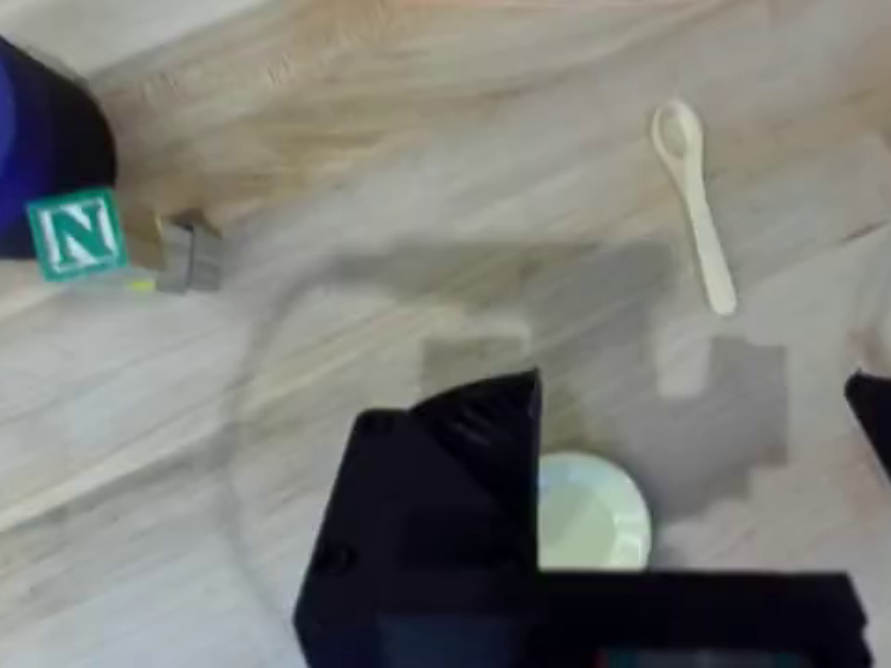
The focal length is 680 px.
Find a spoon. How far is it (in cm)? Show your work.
Position in the image: (674, 130)
Edge pixels: (666, 102), (735, 308)
Span in the image = sqrt((735 - 666)^2 + (308 - 102)^2) = 217 px
Actual span ≈ 11.2 cm
Depth = focal length * actual span / span in the image = 680 * 11.2 / 217 = 35.1 cm
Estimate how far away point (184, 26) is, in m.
0.33
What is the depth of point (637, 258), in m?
0.35
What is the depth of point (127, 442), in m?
0.33
